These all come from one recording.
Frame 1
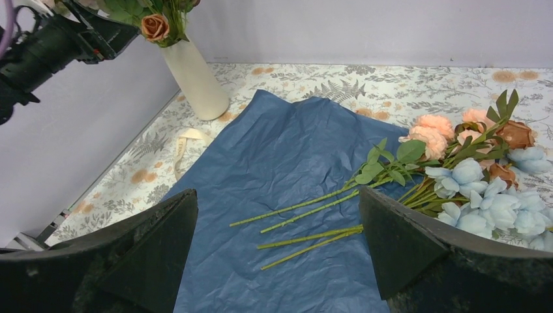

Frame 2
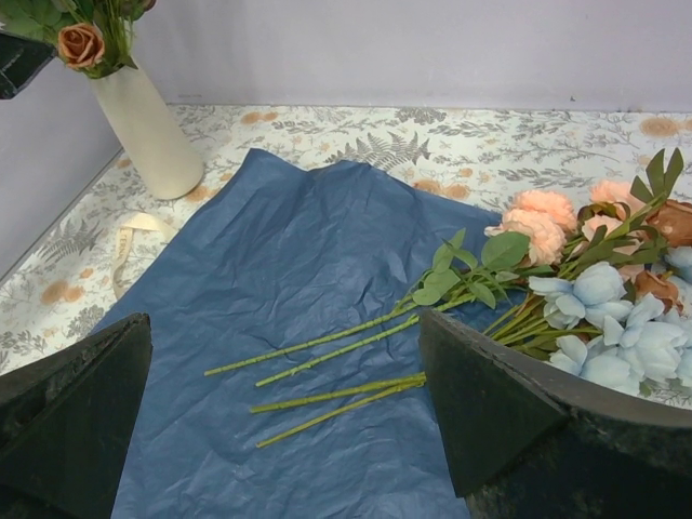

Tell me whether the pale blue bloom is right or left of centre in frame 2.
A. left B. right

B.

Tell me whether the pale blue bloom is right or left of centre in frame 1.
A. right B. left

A.

